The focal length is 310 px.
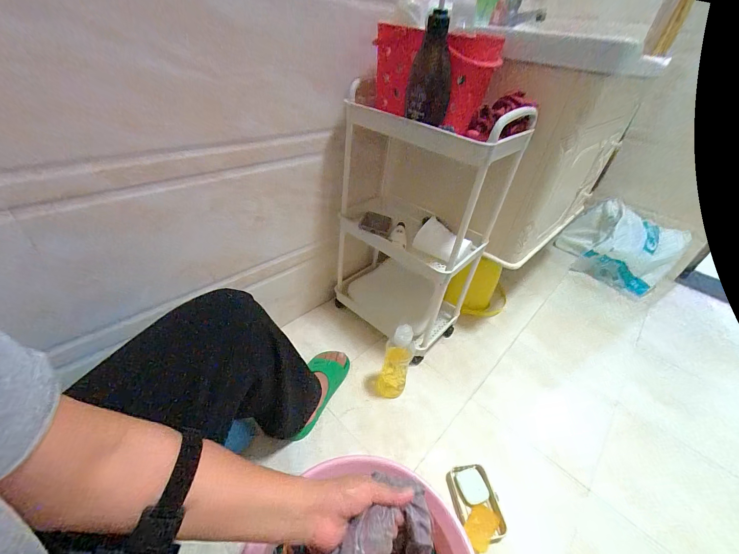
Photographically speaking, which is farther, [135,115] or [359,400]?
[359,400]

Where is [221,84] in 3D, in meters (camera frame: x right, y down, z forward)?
(-0.251, -0.325, 0.526)

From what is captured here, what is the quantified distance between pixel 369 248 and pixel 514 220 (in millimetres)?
435

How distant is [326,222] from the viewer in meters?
0.887

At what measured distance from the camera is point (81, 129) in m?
0.440

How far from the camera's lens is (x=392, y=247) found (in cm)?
78.7

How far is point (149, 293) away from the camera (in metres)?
0.635

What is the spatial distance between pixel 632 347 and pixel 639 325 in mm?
134

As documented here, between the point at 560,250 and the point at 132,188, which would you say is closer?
the point at 132,188

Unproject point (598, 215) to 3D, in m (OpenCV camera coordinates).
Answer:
(0.961, -0.259, 1.307)

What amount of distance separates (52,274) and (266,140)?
1.403 feet

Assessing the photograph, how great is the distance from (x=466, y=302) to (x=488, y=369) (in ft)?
0.778

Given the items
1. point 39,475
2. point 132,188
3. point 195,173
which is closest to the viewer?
point 39,475

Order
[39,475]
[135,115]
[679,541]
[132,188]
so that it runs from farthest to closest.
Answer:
[679,541] → [132,188] → [135,115] → [39,475]

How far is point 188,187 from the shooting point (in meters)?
0.581

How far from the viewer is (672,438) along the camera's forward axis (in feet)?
2.678

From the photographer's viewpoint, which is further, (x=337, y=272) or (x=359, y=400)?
(x=337, y=272)

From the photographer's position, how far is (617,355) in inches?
39.56

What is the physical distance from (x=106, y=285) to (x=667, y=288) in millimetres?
1865

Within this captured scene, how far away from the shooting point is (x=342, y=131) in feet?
2.438

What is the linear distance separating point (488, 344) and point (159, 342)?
899 millimetres

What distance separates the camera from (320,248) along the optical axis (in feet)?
3.070

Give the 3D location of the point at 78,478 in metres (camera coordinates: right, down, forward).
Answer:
(-0.230, 0.160, 0.246)
